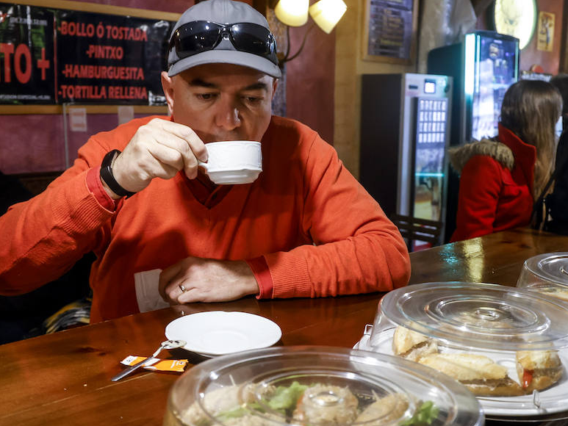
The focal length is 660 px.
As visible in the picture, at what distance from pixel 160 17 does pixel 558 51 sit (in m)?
6.36

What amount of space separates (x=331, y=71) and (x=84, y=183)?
5001 millimetres

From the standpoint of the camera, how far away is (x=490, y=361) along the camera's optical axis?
1075 mm

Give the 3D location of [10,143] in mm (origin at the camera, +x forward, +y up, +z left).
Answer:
(4479, 444, 1773)

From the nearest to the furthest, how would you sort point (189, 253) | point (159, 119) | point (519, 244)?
1. point (159, 119)
2. point (189, 253)
3. point (519, 244)

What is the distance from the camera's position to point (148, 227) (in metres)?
2.01

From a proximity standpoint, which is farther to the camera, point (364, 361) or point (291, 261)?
point (291, 261)

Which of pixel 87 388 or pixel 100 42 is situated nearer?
pixel 87 388

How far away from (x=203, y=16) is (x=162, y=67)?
131 inches

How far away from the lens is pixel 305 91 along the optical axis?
6.31 meters

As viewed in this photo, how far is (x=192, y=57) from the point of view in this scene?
1.80 m

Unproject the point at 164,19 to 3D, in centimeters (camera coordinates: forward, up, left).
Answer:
(512, 144, 88)

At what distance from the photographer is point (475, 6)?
715cm

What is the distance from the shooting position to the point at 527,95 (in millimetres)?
3784

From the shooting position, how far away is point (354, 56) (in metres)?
6.25

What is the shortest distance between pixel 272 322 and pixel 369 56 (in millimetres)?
5237

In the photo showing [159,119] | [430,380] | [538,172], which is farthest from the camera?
[538,172]

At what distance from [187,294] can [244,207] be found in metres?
0.48

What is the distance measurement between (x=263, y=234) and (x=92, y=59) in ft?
10.3

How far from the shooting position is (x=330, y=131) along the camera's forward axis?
6.44m

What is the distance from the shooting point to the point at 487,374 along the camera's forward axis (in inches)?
41.8

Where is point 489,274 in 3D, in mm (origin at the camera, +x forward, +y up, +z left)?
(2004, -190, -636)
